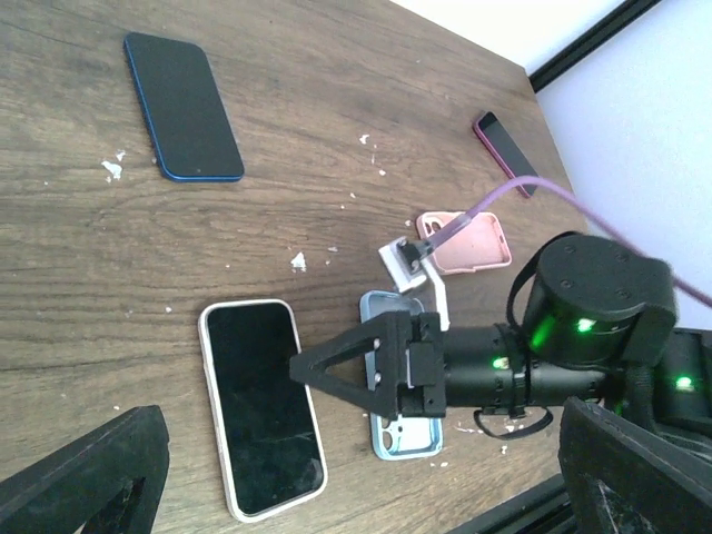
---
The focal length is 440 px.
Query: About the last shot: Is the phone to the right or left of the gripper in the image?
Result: Left.
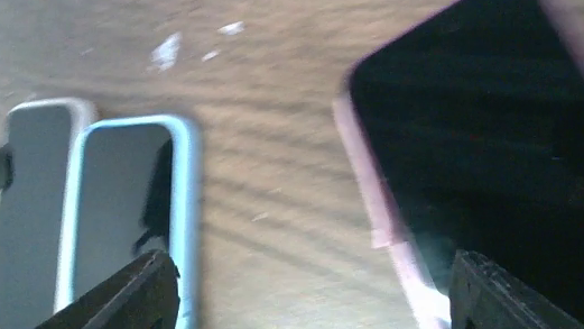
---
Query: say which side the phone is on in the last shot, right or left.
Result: Left.
